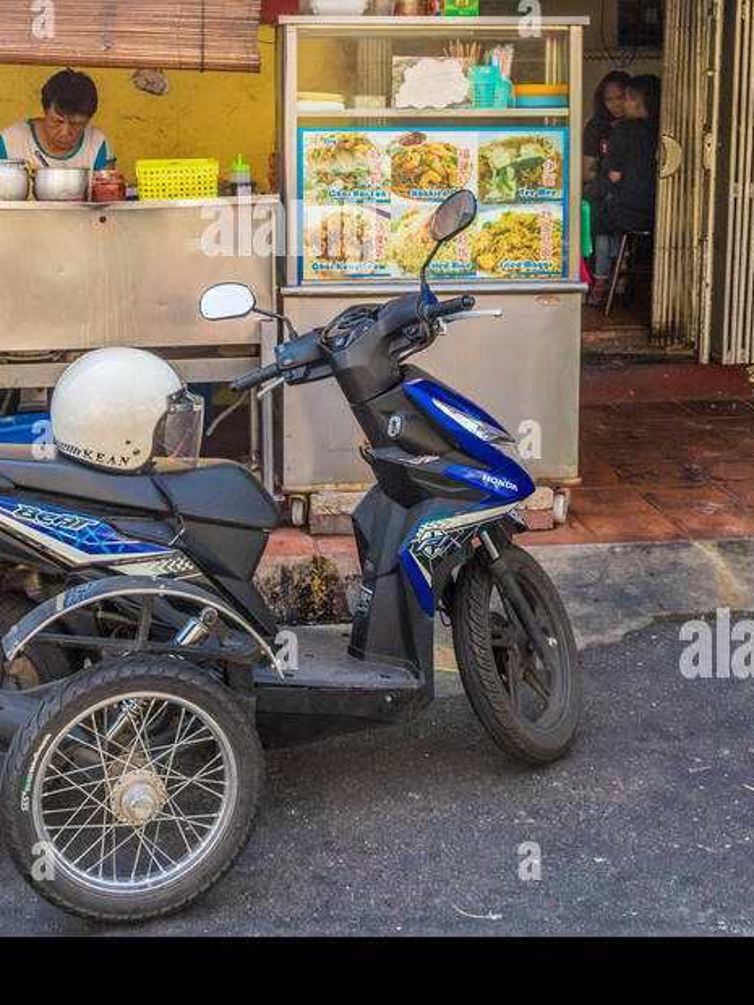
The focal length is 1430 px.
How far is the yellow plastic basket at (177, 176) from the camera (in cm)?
615.6
